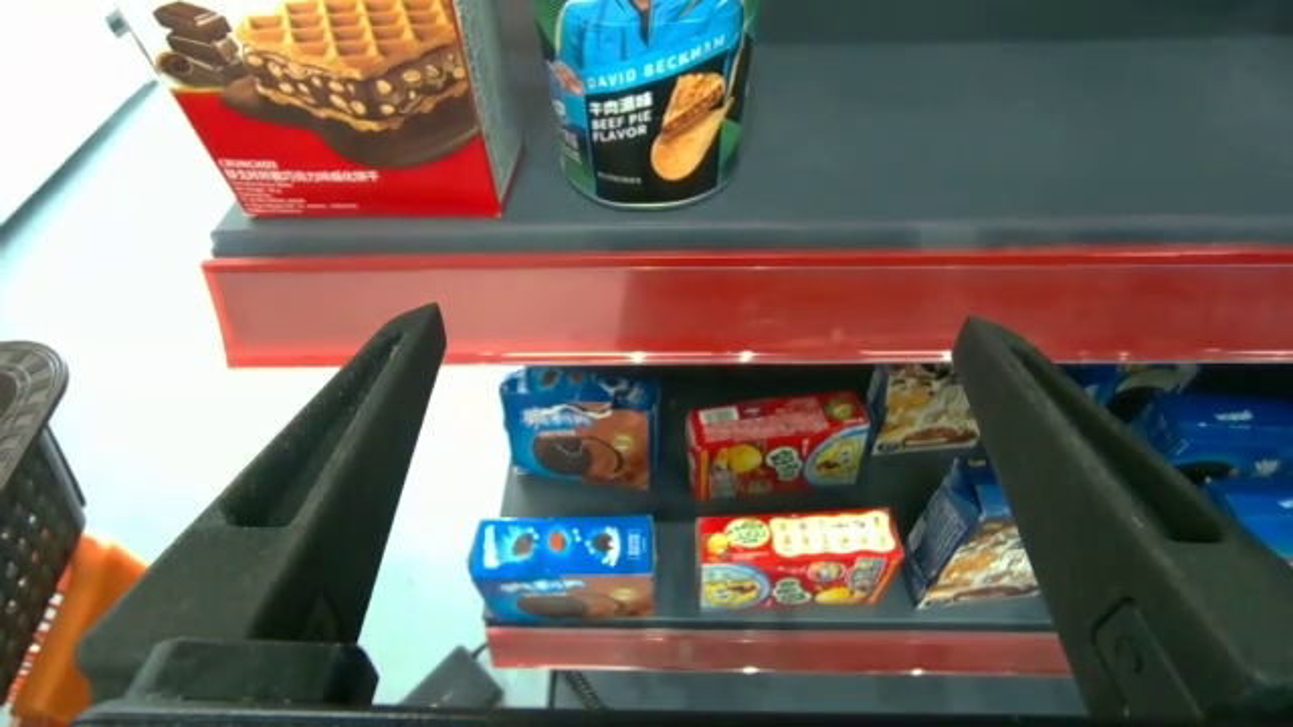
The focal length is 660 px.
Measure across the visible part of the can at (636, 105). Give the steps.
Real span ≈ 6.1 cm
Opposite edges: (552, 105), (744, 105)
Span in the image = 744 − 552 = 192 px
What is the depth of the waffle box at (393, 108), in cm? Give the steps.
Real span ≈ 9.9 cm
Opposite edges: (182, 108), (510, 108)
Span in the image = 510 − 182 = 328 px
Distance from the camera = focal length × real span ÷ span in the image = 660 × 9.9 ÷ 328 = 19.9 cm
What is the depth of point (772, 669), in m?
0.534
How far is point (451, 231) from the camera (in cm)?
22.2
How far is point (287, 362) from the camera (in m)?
0.237
